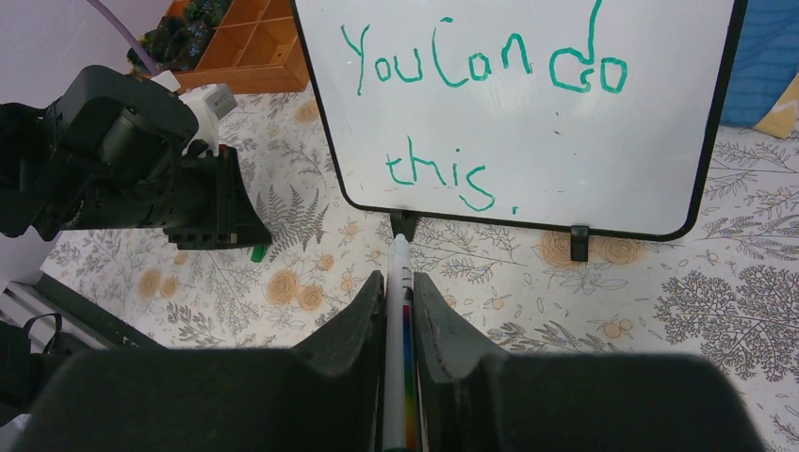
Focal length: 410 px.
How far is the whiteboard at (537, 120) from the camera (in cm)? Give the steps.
Real size ≈ 29.2 cm
Edge pixels: (323, 120), (718, 120)
Apparent size = 718 - 323 = 395 px
Depth = focal length · real size / apparent size = 410 · 29.2 / 395 = 30.3 cm
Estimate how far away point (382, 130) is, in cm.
35.0
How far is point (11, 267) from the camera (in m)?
0.639
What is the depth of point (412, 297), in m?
0.132
